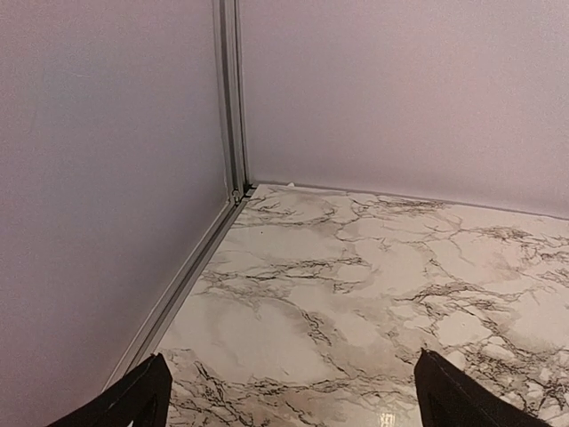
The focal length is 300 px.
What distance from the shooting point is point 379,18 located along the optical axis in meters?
0.34

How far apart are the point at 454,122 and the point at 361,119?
148 mm

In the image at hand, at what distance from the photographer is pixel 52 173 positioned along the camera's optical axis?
0.17 meters

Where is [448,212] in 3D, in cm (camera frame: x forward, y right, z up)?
(40.5, 23.7, 1.1)

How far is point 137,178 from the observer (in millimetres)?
274

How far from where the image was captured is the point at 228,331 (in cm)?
24.5

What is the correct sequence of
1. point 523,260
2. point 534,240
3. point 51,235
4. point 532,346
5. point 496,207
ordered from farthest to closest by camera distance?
point 496,207, point 534,240, point 523,260, point 532,346, point 51,235

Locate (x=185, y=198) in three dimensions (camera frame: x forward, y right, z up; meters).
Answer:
(0.372, -0.135, 0.027)

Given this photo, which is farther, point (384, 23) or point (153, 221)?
point (384, 23)

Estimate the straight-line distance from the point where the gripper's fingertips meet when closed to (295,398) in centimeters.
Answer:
12.7

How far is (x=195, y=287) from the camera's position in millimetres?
290

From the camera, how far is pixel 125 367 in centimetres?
22.6

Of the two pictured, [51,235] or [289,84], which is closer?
[51,235]

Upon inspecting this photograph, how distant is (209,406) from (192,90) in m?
0.36

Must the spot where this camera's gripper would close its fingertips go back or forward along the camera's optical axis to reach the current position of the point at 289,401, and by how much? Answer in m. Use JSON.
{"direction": "forward", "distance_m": 0.098}

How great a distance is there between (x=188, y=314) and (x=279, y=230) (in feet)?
0.52

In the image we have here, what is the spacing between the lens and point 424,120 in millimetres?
407

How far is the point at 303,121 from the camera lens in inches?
17.82

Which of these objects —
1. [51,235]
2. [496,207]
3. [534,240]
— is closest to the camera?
[51,235]

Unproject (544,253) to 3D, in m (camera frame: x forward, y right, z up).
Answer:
(0.311, 0.354, -0.048)

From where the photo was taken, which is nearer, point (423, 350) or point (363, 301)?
point (423, 350)

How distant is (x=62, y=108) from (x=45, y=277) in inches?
4.95

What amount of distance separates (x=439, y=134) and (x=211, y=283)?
386mm

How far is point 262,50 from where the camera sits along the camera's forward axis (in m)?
0.41

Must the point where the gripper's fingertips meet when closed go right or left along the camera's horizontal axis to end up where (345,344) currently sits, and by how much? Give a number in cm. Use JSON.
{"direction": "right", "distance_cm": 4.5}

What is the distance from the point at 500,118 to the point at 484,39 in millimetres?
125

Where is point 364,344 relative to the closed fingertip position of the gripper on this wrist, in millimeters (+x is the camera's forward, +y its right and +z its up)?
(138, 61, -51)
